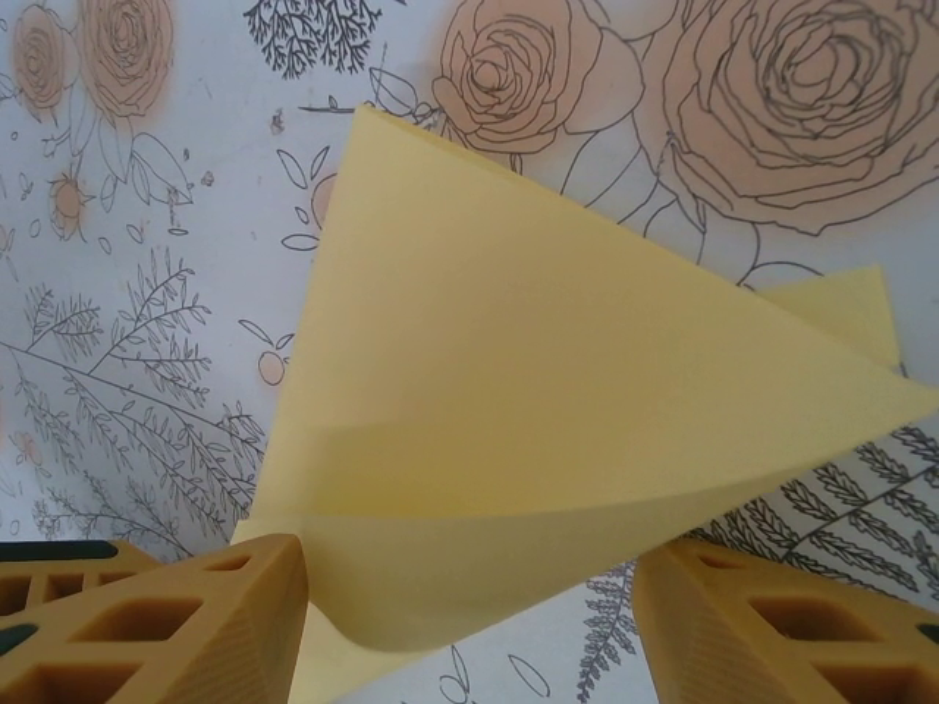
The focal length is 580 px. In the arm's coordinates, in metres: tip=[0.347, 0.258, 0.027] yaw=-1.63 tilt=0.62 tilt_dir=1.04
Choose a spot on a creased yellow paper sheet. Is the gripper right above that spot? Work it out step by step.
Creased yellow paper sheet: at (525, 396)
Where the gripper would land: (490, 548)
Gap right in the image ≈ 0.004 m
Gap up in the image ≈ 0.026 m
Image right, in the arm's axes = (cos(yaw), sin(yaw)) = (cos(-1.63), sin(-1.63)) = (-0.059, -0.998)
Image up, in the arm's axes = (-sin(yaw), cos(yaw)) = (0.998, -0.059)
Move = gap right × image right + gap up × image up = 0.004 × (-0.059, -0.998) + 0.026 × (0.998, -0.059) = (0.026, -0.006) m
Goal = tip + move = (0.347, 0.258) + (0.026, -0.006) = (0.373, 0.252) m
Length of the move = √(0.026² + (-0.006)²) = 0.027 m
Lined up (within 0.02 m)? 0.027 ≥ 0.02, so no
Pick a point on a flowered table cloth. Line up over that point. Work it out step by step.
Flowered table cloth: at (757, 135)
Where the gripper would land: (490, 548)
Gap right in the image ≈ 0.035 m
Gap up in the image ≈ 0.064 m
Image right, in the arm's axes = (cos(yaw), sin(yaw)) = (cos(-1.63), sin(-1.63)) = (-0.059, -0.998)
Image up, in the arm's axes = (-sin(yaw), cos(yaw)) = (0.998, -0.059)
Move = gap right × image right + gap up × image up = 0.035 × (-0.059, -0.998) + 0.064 × (0.998, -0.059) = (0.062, -0.039) m
Goal = tip + move = (0.347, 0.258) + (0.062, -0.039) = (0.409, 0.219) m
Length of the move = √(0.062² + (-0.039)²) = 0.073 m
Lined up already (within 0.02 m)? 0.073 ≥ 0.02, so no
